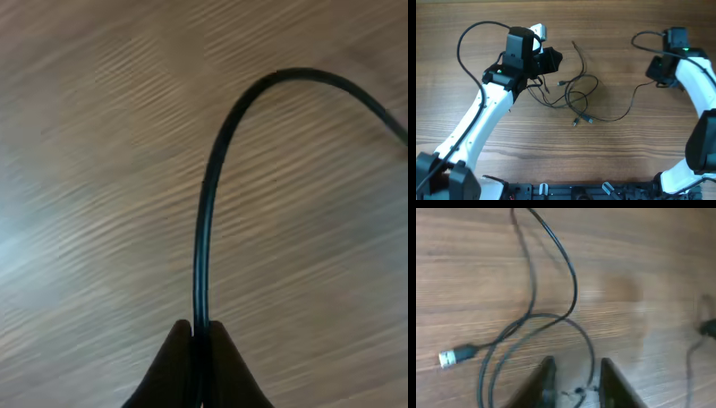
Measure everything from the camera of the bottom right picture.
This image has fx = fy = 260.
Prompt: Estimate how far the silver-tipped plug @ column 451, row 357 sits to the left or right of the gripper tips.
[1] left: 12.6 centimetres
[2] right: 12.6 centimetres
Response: [1] left: 12.6 centimetres

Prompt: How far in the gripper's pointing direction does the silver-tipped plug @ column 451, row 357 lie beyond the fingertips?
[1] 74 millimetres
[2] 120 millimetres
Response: [2] 120 millimetres

